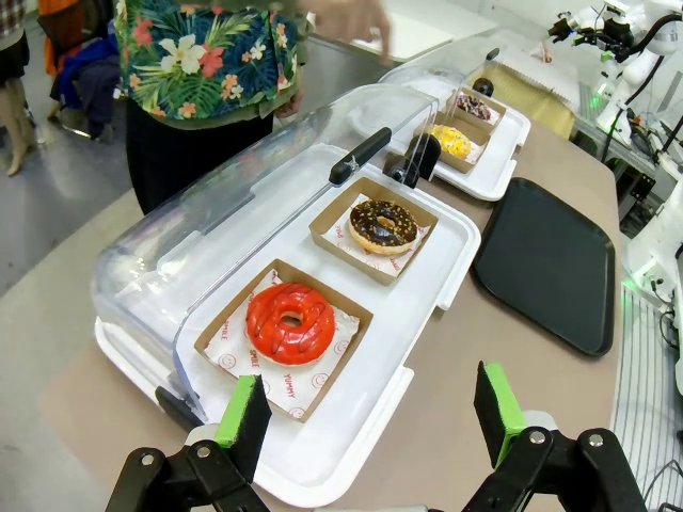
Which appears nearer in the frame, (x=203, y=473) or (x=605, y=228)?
(x=203, y=473)

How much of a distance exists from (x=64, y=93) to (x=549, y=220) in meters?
2.299

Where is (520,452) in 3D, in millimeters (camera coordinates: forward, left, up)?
(80, -44, -47)

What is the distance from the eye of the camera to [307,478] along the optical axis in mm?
325

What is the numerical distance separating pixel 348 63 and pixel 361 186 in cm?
80.7

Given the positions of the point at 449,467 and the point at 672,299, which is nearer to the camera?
the point at 449,467

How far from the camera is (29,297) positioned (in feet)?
3.958

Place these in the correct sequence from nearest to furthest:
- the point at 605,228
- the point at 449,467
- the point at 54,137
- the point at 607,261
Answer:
the point at 449,467, the point at 607,261, the point at 605,228, the point at 54,137

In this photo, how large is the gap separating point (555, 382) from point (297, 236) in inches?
15.75

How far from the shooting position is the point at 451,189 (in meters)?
0.653

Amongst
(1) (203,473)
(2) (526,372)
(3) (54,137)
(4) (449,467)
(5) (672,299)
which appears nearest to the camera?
(1) (203,473)

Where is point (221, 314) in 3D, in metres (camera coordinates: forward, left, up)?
(0.389, 0.125, -0.055)

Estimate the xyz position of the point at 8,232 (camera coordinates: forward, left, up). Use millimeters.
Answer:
(1359, 1602, 143)

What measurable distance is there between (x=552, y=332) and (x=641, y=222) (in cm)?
190.7

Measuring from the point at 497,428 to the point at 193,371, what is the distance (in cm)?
33.5

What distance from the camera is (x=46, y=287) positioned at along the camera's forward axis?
4.110 feet

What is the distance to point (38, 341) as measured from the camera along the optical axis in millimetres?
1113

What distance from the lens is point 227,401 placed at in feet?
1.165

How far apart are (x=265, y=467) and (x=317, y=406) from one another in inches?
3.24

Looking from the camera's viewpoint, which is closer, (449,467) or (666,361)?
(449,467)

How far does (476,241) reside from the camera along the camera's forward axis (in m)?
0.545

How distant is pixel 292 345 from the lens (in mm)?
374

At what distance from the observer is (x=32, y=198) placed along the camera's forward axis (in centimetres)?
149.7
